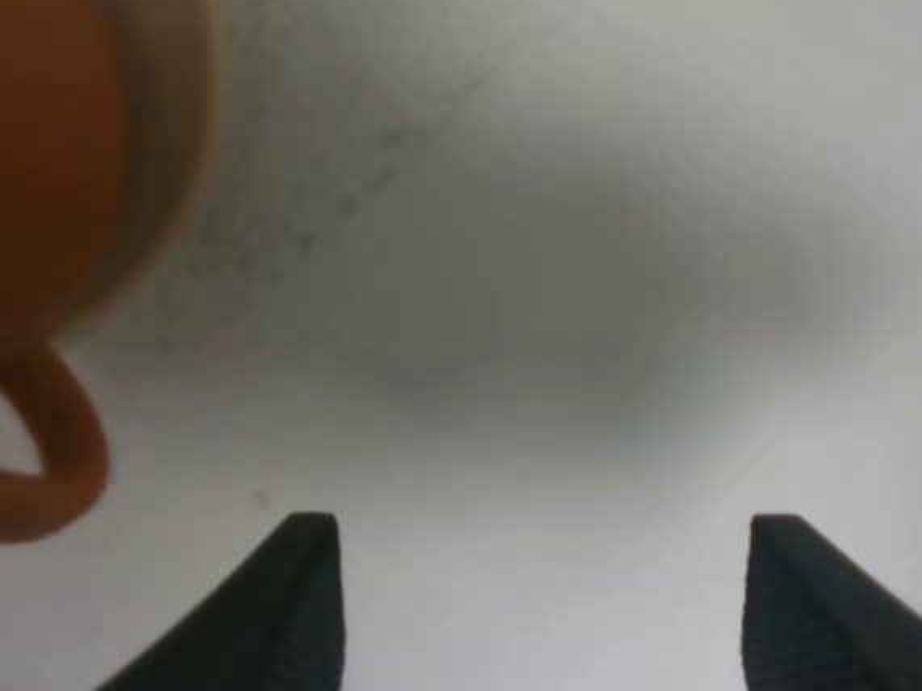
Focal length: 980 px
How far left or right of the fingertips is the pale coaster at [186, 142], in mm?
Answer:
Looks like 66 millimetres to the left.
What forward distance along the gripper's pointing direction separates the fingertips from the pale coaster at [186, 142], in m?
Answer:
Looks like 0.081 metres.
